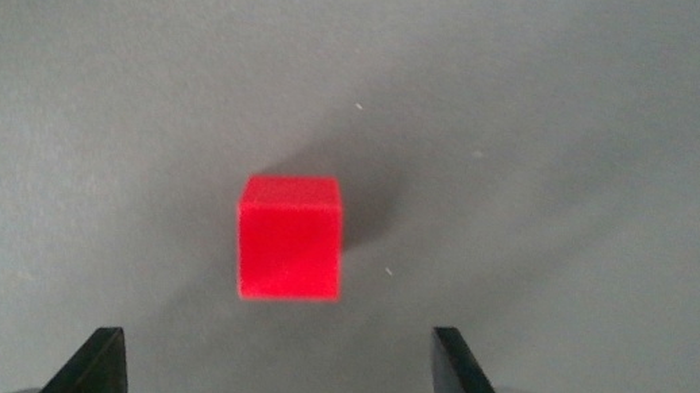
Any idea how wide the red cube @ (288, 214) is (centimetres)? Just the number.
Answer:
3.1
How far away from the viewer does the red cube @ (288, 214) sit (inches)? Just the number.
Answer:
6.3
